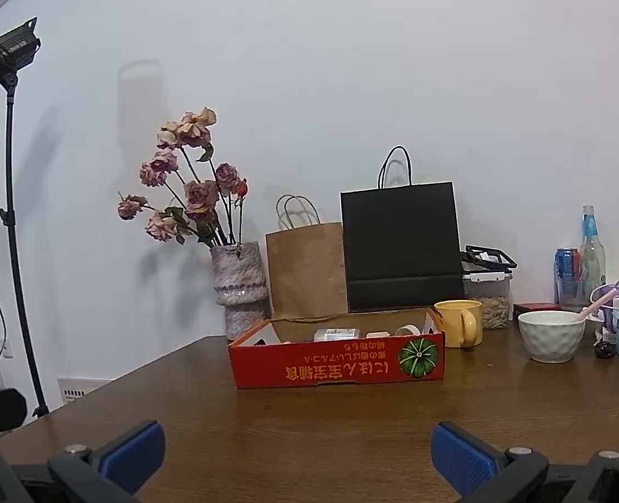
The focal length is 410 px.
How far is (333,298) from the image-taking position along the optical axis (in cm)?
95.7

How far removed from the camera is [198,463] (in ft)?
1.25

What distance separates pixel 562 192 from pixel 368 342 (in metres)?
0.67

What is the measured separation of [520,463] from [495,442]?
34.4 cm

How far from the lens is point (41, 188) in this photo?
1.35 metres

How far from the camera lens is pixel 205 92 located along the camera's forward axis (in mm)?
1131

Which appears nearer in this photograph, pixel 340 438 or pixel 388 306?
pixel 340 438

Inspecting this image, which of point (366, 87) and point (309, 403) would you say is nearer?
point (309, 403)

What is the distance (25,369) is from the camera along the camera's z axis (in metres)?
1.44

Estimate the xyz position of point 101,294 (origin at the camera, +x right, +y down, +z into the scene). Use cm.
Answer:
(-70.8, 12.2, 127.4)

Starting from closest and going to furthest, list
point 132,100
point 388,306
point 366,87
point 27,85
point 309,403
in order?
1. point 309,403
2. point 388,306
3. point 366,87
4. point 132,100
5. point 27,85

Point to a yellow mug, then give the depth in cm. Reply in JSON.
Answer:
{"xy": [460, 321], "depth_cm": 71.5}

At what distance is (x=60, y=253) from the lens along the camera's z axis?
1329mm

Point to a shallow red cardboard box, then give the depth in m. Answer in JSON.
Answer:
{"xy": [336, 366], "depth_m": 0.591}

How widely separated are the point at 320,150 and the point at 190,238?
44.5 cm

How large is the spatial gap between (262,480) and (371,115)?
2.910ft

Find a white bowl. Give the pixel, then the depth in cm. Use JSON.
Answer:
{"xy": [551, 335], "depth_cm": 54.6}

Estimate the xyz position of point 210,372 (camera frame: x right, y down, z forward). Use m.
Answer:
(-0.189, 0.225, 0.739)

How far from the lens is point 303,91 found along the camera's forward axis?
104.8 centimetres

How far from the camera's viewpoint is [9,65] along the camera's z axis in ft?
2.96
